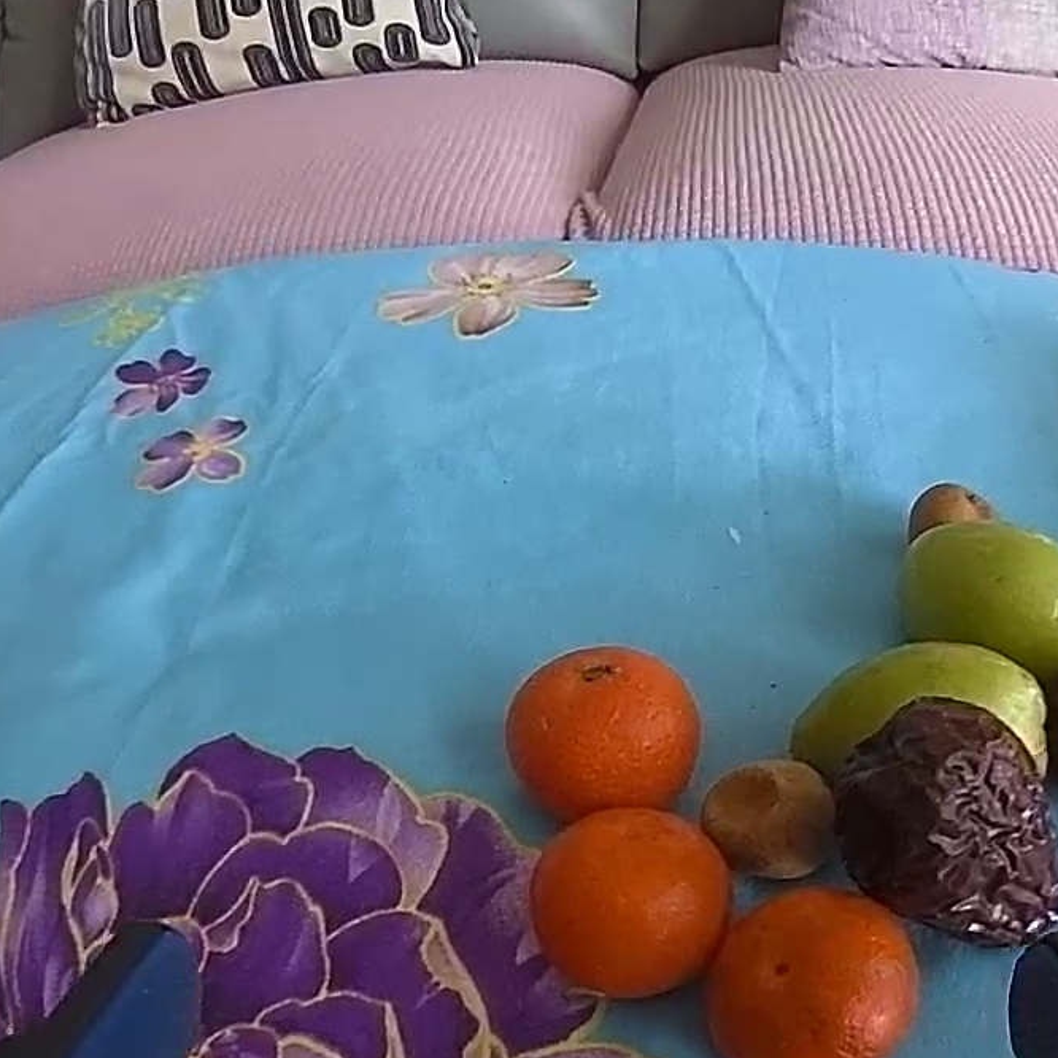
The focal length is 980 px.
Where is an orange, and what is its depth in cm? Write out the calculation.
Location: (628, 896)
Edge pixels: (531, 903), (729, 903)
Size in the image = 729 − 531 = 198 px
Physical size ≈ 3.4 cm
Distance from the camera = focal length × physical size ÷ size in the image = 980 × 3.4 ÷ 198 = 16.8 cm
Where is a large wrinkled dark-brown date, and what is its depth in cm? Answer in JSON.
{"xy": [946, 831], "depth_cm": 15.0}
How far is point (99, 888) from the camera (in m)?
0.186
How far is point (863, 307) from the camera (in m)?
0.353
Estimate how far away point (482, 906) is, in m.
0.185
